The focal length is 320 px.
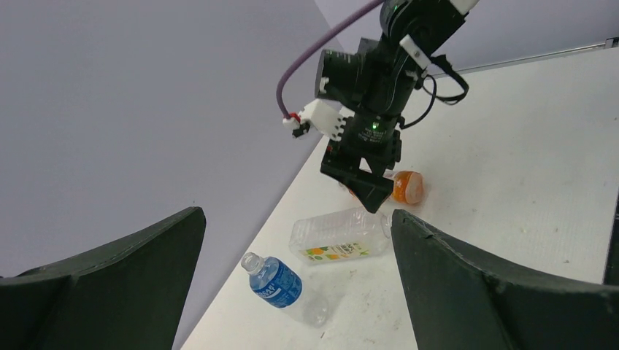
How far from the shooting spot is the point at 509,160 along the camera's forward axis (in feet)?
1.886

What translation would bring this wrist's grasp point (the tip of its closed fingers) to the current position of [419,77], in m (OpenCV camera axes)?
(0.130, -0.130, 0.202)

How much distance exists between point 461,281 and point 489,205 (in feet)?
1.761

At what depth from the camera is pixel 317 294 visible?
0.632 m

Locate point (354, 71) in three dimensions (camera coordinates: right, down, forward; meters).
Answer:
(0.053, -0.121, 0.357)

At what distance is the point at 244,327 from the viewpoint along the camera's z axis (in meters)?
0.686

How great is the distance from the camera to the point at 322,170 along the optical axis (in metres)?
0.422

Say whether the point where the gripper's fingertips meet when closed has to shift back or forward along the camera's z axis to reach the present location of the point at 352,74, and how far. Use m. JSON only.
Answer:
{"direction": "forward", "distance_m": 0.209}

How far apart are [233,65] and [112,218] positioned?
0.455m

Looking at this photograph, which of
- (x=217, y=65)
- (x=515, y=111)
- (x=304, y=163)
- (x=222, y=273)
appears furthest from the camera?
(x=304, y=163)

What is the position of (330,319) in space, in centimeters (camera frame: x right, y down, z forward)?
(4.1, 25.9, 57.8)

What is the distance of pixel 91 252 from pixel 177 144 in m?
0.683

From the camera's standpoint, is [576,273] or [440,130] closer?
[576,273]

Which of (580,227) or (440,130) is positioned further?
(440,130)

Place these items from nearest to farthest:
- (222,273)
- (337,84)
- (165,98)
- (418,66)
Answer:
(418,66) < (337,84) < (165,98) < (222,273)

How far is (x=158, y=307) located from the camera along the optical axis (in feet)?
0.348

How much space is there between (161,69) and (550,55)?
34.00 inches

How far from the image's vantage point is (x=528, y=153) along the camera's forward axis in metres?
0.561

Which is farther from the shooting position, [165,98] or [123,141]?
[165,98]

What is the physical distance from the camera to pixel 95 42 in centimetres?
60.3

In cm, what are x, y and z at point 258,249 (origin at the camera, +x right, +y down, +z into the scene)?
(-13.1, 18.5, 83.5)

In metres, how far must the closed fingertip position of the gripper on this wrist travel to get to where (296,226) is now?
0.539

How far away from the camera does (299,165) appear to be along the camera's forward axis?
0.972m

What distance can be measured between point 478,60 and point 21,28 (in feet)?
3.243

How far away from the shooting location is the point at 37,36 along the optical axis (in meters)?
0.544

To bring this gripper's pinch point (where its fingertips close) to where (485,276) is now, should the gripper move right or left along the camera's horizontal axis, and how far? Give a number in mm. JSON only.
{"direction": "right", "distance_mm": 47}

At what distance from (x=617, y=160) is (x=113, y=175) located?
34.77 inches
